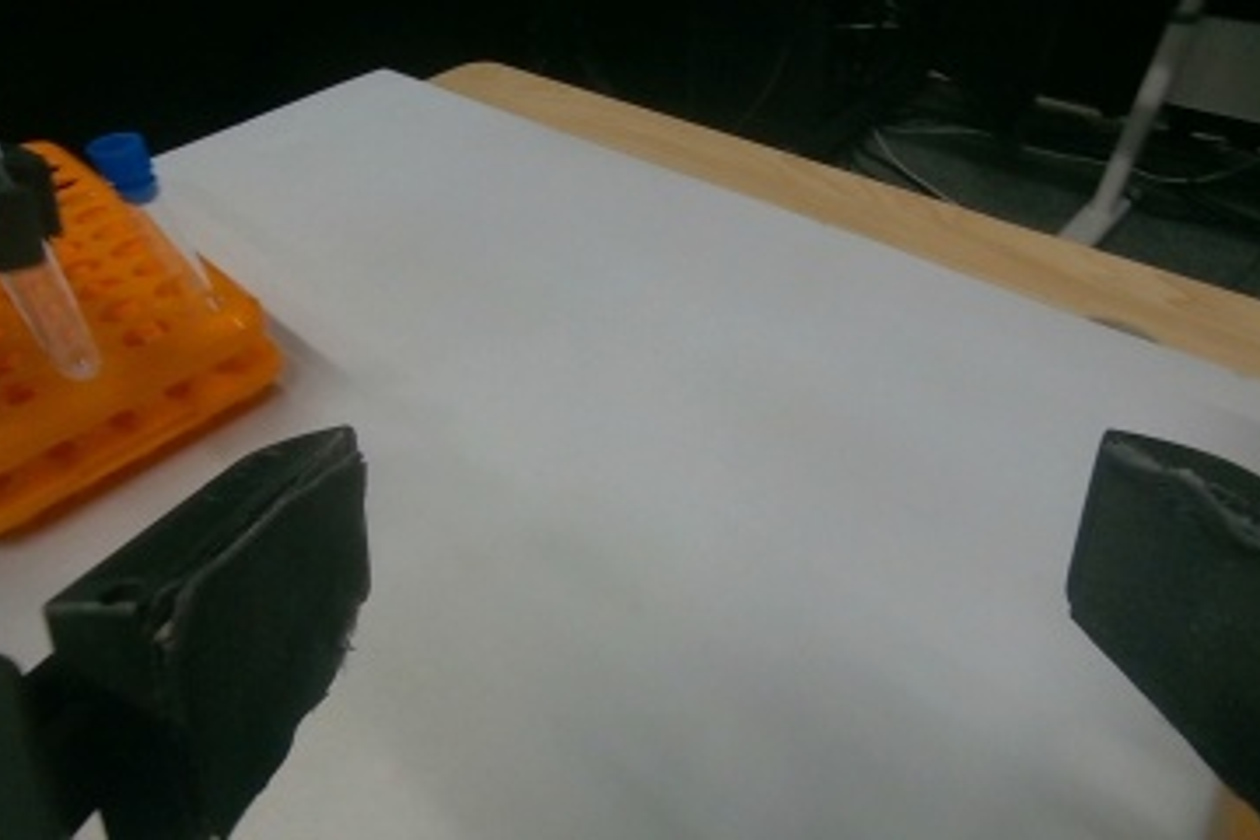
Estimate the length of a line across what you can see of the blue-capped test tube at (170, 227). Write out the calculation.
True size ≈ 6.9 cm
Edges: (107, 135), (216, 293)
Apparent size = sqrt((216 - 107)^2 + (293 - 135)^2) = 192 px
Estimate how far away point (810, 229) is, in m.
0.41
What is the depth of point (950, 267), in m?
0.41
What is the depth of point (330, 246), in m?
0.42
